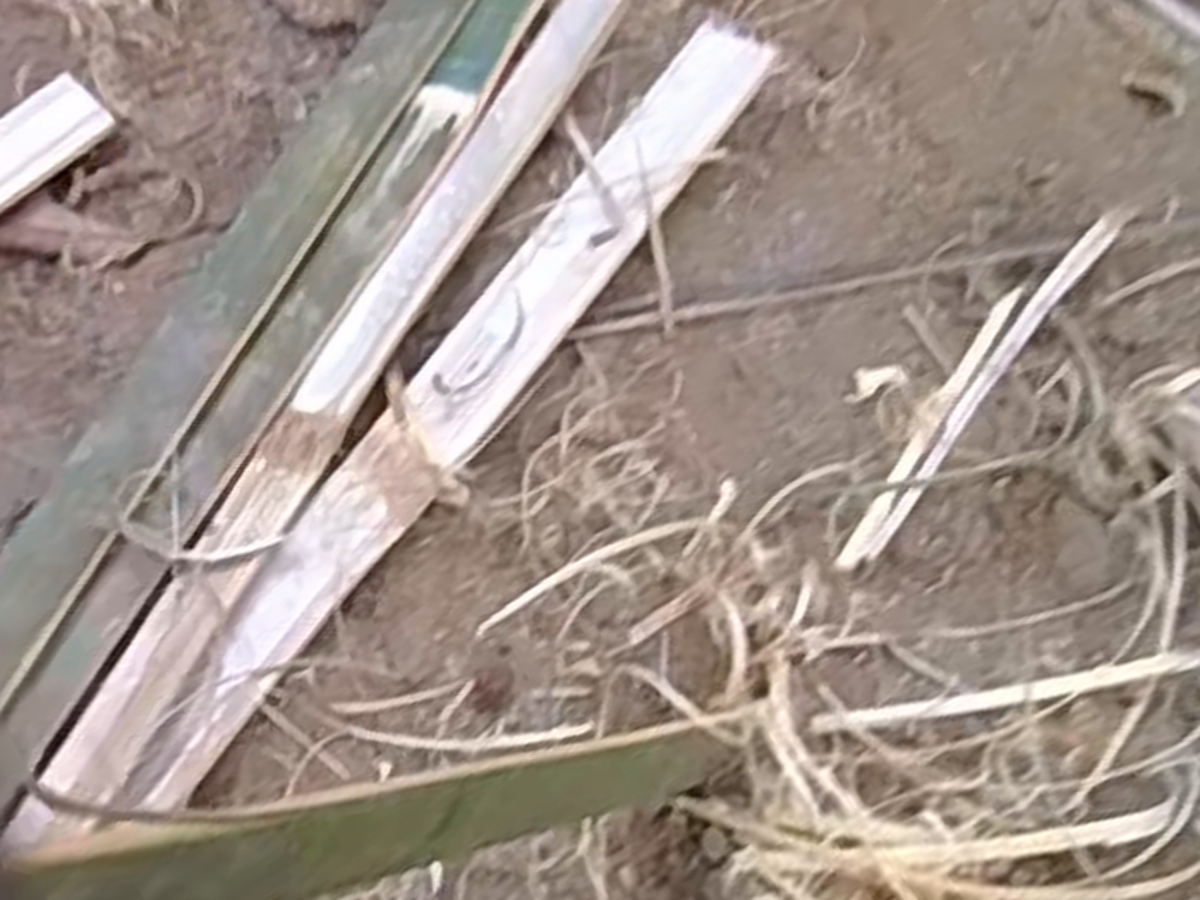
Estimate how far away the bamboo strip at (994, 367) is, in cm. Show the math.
Opposite edges: (1105, 213), (838, 571)
Physical span ≈ 16.4 cm
Apparent span = sqrt((1105 - 838)^2 + (571 - 213)^2) = 447 px
Focal length ≈ 1340 px
Distance from the camera = focal length * physical span / apparent span = 1340 * 16.4 / 447 = 49.2 cm
